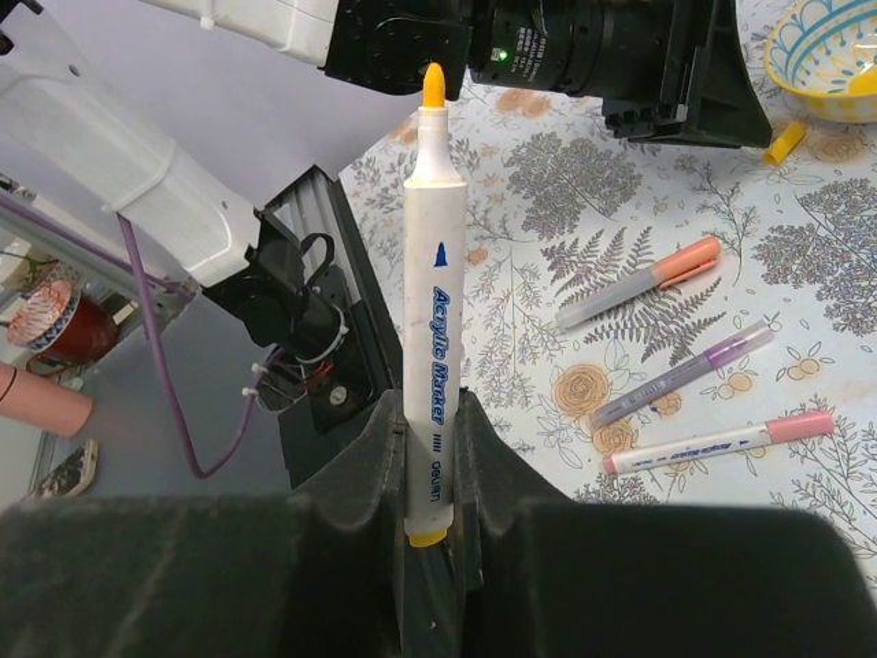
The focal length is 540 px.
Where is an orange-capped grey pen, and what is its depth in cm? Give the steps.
Position in the image: (695, 259)
Opposite edges: (556, 324), (720, 247)
Size in pixels = √((720 - 556)² + (324 - 247)²) = 181 px
Physical size ≈ 11.8 cm
Distance from the camera = focal length × physical size / size in pixels = 540 × 11.8 / 181 = 35.2 cm
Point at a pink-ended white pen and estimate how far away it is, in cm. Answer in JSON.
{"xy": [789, 428], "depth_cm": 28.7}
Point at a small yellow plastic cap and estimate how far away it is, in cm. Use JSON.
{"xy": [784, 144], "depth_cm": 37.3}
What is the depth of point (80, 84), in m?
0.31
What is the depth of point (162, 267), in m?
0.77
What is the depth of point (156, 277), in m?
0.76
